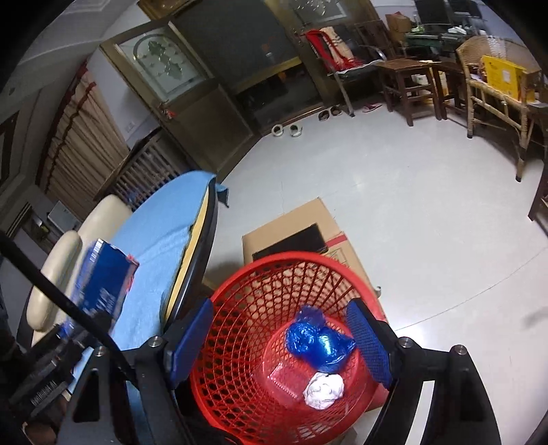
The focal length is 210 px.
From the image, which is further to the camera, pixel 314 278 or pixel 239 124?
pixel 239 124

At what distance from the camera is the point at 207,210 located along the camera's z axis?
1.186 ft

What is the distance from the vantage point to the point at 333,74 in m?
1.450

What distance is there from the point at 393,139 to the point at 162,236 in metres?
1.541

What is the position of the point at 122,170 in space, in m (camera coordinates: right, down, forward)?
(-1.790, -0.811, 1.842)

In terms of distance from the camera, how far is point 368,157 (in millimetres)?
1229

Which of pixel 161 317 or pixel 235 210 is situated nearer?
pixel 161 317

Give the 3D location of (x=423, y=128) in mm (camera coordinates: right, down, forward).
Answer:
(1103, -848, 1132)

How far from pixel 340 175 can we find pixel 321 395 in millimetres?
1264

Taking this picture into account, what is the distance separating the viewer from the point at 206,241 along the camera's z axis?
310 mm

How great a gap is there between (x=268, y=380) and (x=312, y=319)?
0.129 meters

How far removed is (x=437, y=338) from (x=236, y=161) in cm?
229.9

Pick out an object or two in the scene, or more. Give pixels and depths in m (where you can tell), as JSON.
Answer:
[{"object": "white floor", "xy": [411, 191], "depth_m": 0.914}, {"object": "crumpled white paper ball", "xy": [324, 395], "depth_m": 0.217}, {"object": "cream sofa", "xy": [65, 253]}, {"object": "blue bag", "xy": [316, 343], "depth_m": 0.250}, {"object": "basket", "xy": [267, 297], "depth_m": 0.317}, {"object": "cardboard box", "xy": [308, 215], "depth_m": 0.481}]

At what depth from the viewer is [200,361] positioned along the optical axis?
0.773ft

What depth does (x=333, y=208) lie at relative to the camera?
1122 millimetres

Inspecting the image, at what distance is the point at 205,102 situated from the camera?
67.79 inches

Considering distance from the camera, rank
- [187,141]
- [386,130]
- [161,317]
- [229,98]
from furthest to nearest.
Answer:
[229,98], [187,141], [386,130], [161,317]

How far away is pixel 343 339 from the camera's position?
0.244m
